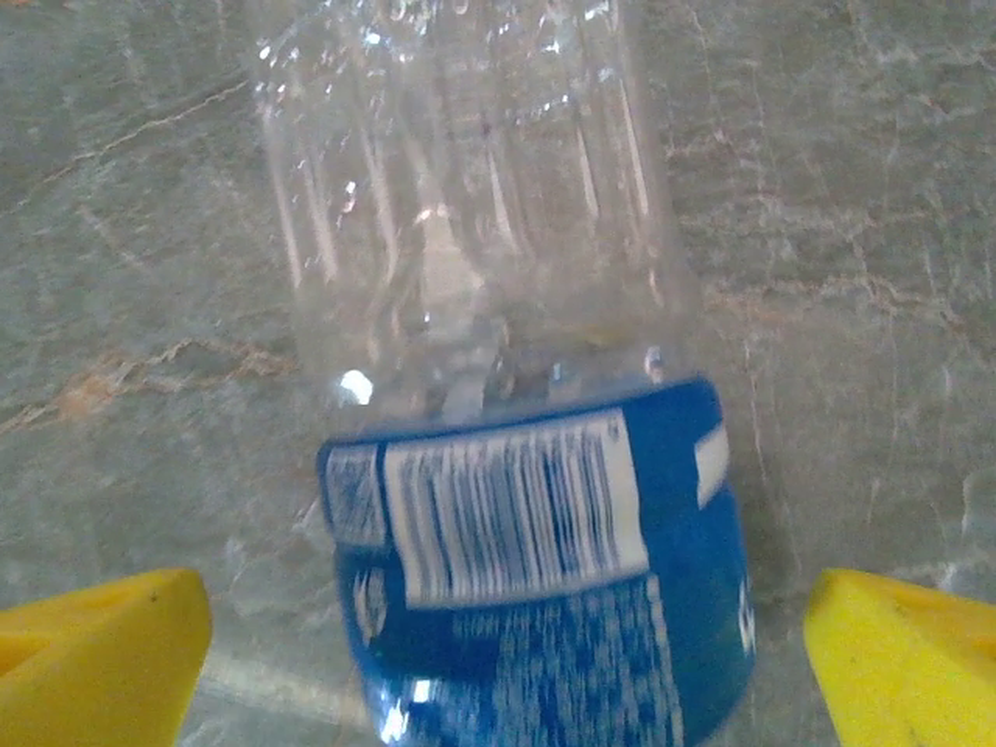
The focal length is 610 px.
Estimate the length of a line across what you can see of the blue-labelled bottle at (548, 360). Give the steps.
Actual span ≈ 8.6 cm
Opposite edges: (316, 399), (695, 336)
Span in the image = √((695 − 316)² + (399 − 336)²) = 384 px
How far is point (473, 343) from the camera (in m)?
0.081
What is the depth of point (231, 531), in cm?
14.2
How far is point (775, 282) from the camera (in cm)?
12.8
